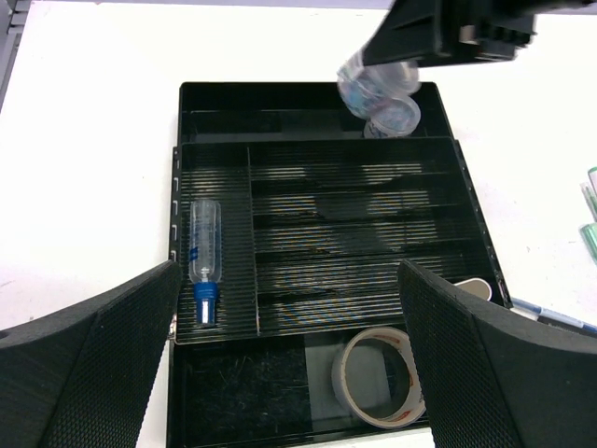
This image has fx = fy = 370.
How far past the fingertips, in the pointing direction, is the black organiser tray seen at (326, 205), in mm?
221 mm ahead.
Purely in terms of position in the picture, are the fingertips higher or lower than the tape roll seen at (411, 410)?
In the picture, the fingertips appear higher than the tape roll seen at (411, 410).
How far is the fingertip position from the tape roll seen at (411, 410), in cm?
24.5 cm away.
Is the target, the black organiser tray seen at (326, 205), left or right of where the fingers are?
Right for the black organiser tray seen at (326, 205).
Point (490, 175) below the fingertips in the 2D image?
No.
